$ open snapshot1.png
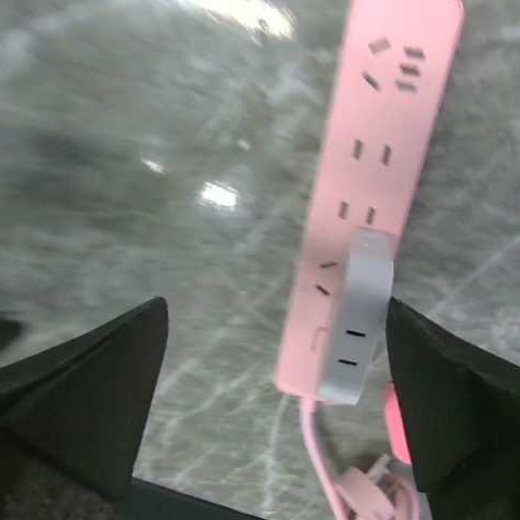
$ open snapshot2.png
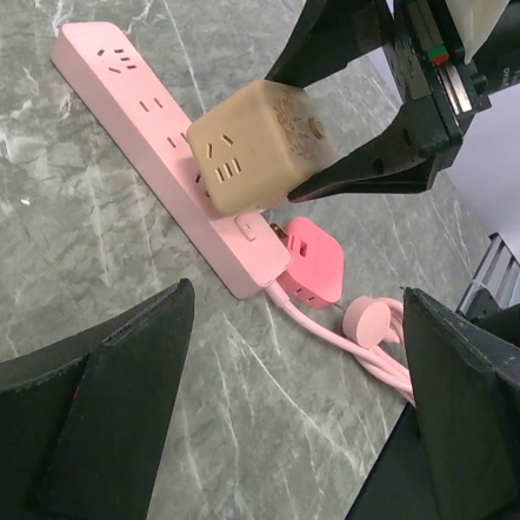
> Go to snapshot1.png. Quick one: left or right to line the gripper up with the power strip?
right
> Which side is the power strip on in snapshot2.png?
left
